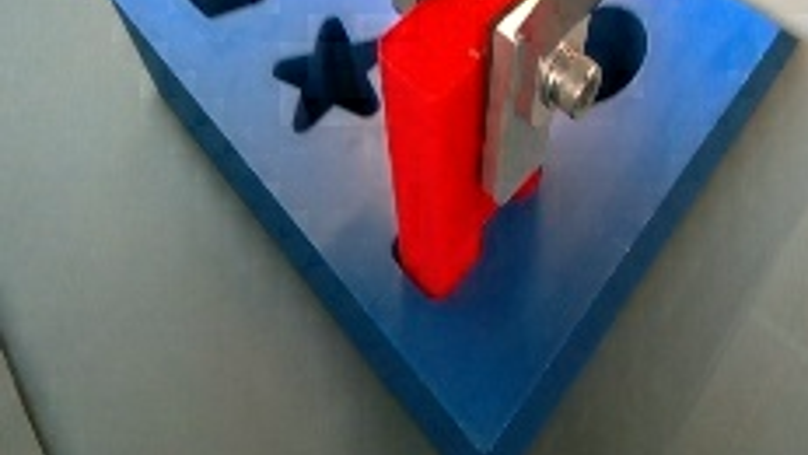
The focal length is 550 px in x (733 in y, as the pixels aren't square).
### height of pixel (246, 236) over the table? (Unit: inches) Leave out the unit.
0.0

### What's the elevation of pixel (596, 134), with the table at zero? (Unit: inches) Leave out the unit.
1.9

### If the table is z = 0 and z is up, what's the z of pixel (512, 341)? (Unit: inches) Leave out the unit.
1.9

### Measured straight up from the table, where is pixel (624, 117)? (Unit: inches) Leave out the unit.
1.9

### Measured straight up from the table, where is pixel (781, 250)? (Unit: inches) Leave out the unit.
0.0

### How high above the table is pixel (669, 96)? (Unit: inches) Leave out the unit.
1.9

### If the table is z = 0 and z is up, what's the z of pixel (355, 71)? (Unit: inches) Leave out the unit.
1.4

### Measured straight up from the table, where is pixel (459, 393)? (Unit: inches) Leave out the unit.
1.9

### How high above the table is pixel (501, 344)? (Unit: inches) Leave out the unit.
1.9

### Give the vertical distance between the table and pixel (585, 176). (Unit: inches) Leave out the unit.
1.9

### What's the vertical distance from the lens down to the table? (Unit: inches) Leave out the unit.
7.7

